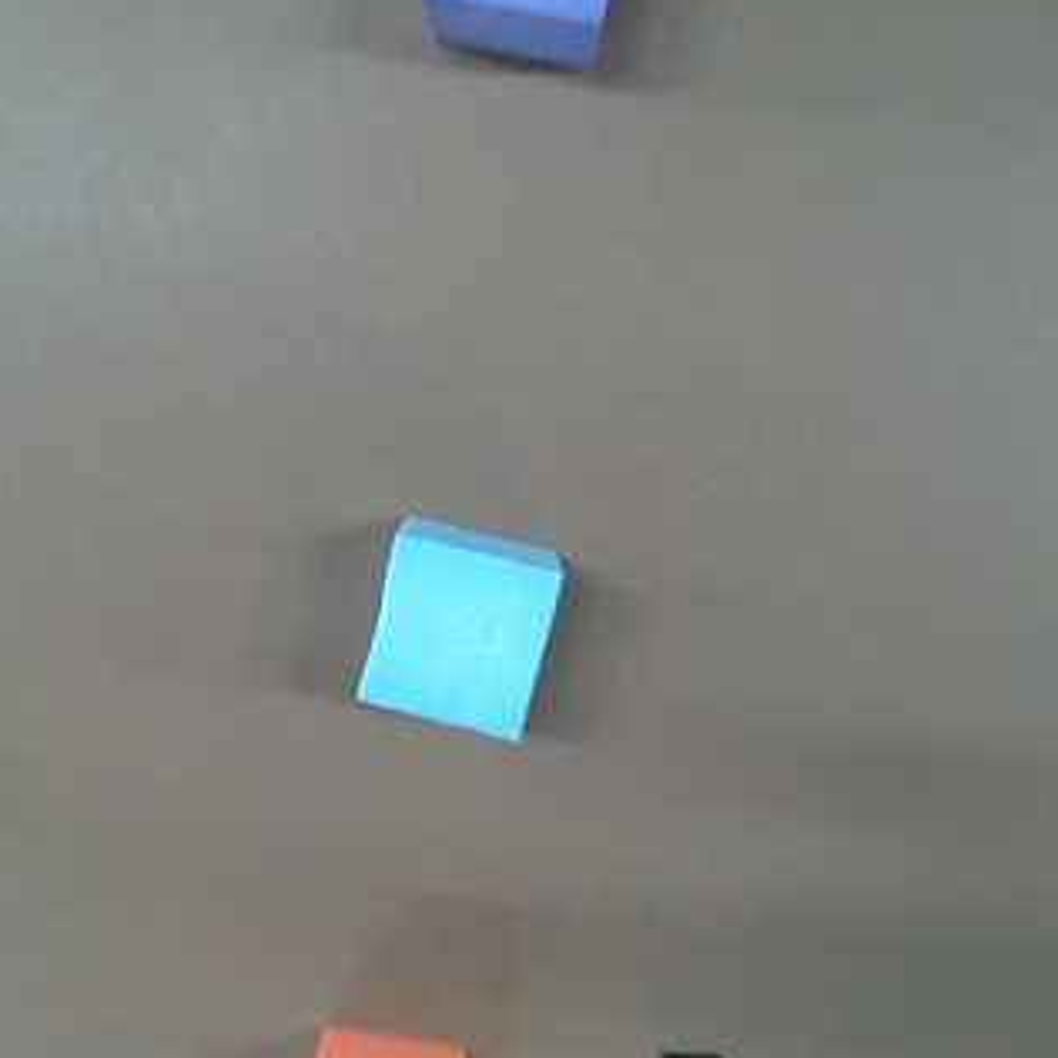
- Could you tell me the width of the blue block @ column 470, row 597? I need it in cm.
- Around 6 centimeters across.
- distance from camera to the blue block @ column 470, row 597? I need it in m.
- Estimated at 0.45 meters.
